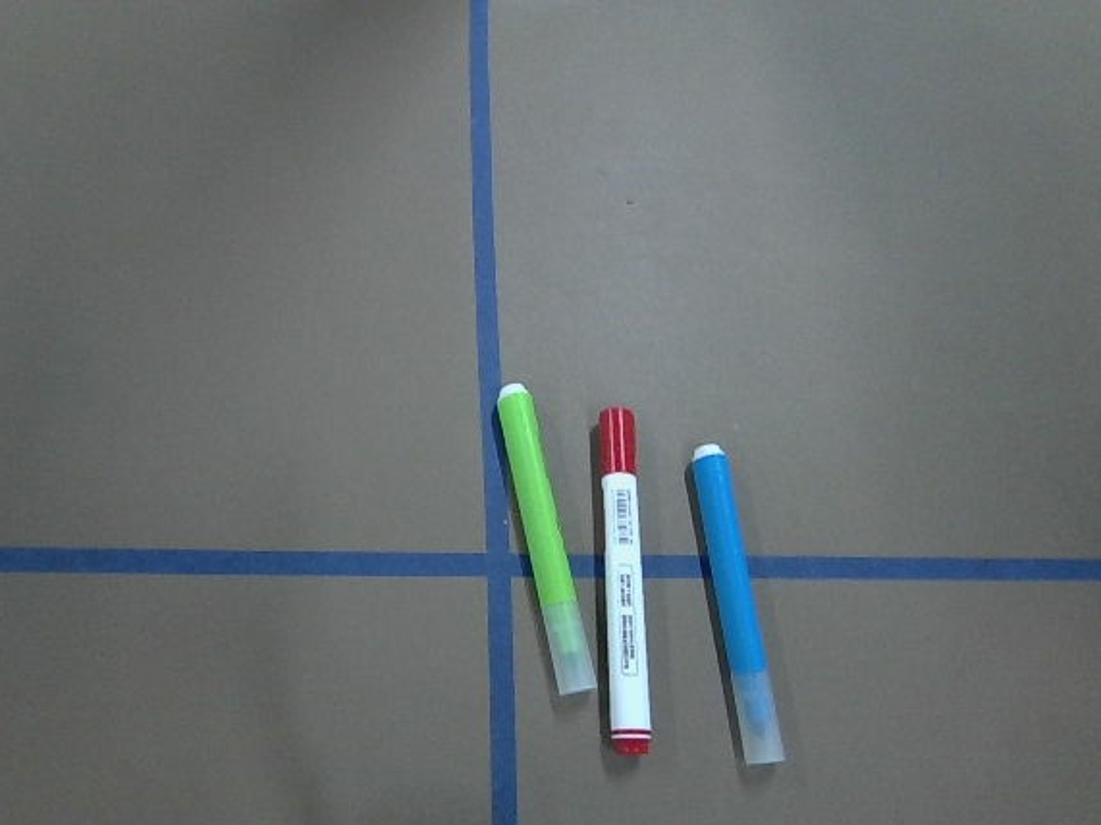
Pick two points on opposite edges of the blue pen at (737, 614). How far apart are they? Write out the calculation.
Actual size ≈ 13.3 cm
Opposite edges: (706, 444), (765, 762)
Size in pixels = √((765 − 706)² + (762 − 444)²) = 323 px
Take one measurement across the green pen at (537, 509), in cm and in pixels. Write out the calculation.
Actual size ≈ 13.3 cm
Opposite edges: (510, 384), (578, 691)
Size in pixels = √((578 − 510)² + (691 − 384)²) = 314 px
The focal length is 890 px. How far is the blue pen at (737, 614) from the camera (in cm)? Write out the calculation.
Distance from the camera = focal length × actual size ÷ size in pixels = 890 × 13.3 ÷ 323 = 36.6 cm
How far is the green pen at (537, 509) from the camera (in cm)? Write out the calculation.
Distance from the camera = focal length × actual size ÷ size in pixels = 890 × 13.3 ÷ 314 = 37.7 cm
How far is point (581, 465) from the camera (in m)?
0.395
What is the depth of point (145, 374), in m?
0.385
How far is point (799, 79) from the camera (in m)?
0.494
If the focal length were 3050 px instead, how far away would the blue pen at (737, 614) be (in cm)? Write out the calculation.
Distance from the camera = focal length × actual size ÷ size in pixels = 3050 × 13.3 ÷ 323 = 125.6 cm
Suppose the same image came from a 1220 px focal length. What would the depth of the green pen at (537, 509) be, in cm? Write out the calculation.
Distance from the camera = focal length × actual size ÷ size in pixels = 1220 × 13.3 ÷ 314 = 51.7 cm
